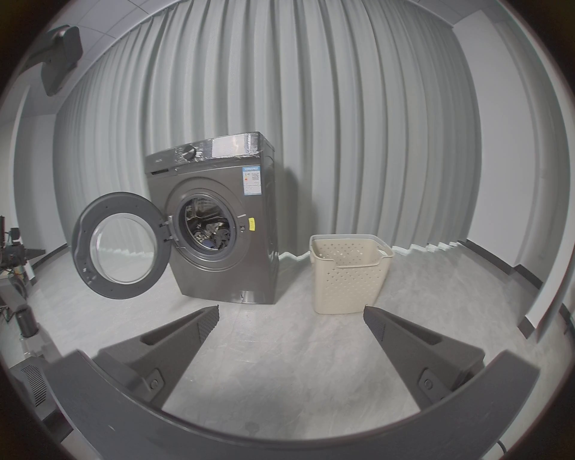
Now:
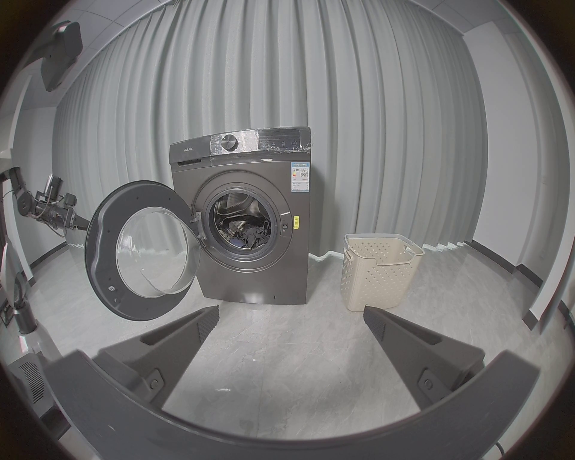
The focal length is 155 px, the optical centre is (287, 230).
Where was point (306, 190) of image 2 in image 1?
[258, 192]
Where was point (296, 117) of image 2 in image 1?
[269, 121]
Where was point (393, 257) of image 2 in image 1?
[367, 258]
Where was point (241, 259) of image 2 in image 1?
[208, 259]
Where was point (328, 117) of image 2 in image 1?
[300, 119]
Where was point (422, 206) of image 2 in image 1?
[406, 205]
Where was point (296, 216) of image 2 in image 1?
[251, 218]
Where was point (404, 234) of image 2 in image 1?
[388, 234]
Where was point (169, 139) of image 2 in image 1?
[154, 146]
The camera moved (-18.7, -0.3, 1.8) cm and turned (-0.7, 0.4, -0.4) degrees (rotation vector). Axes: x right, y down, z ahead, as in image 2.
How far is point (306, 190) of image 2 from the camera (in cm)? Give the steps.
In image 1: (258, 192)
Lens distortion: small
Without the rotation = (258, 192) rotated by (0.7, -0.4, 0.4) degrees = (257, 190)
Disparity in x = 257 - 306 = -49 px
Pixels from centre = 257 - 287 = -30 px
Depth = (focal length × move right - pixels from centre × move ahead) / disparity = (155 × (-18.7) - (-30) × 1.8) / (-49) = (-2898.5 - (-54)) / (-49) = -2844.5 / (-49) = 58.1 cm
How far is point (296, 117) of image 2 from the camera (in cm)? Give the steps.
In image 1: (269, 121)
Lens distortion: too large to triangulate
Depth by eye ≈ 89.3 cm
